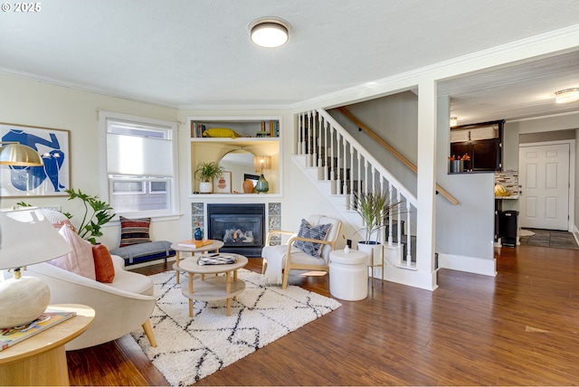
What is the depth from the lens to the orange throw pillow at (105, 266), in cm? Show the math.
Edge pixels: (101, 244), (106, 283)
Real size parallel to the image plane ≈ 31.9 cm
Size in the image = sqrt((106 - 101)^2 + (283 - 244)^2) = 39 px
Focal length ≈ 270 px
Depth = focal length * real size / size in the image = 270 * 31.9 / 39 = 220.8 cm
